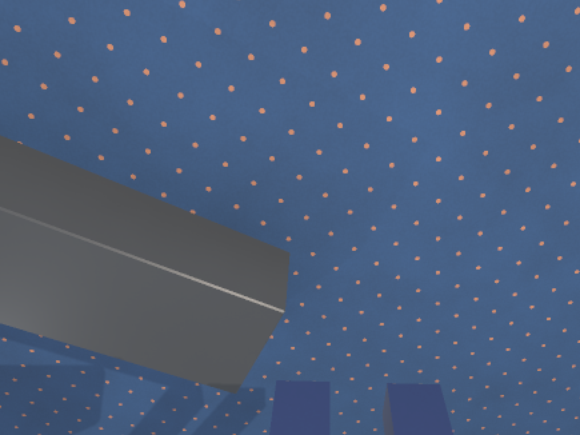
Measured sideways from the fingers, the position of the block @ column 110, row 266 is three inches to the left.
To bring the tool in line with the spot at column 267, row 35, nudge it left.
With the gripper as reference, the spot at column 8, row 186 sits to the left.
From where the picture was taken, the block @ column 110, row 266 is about five inches away.
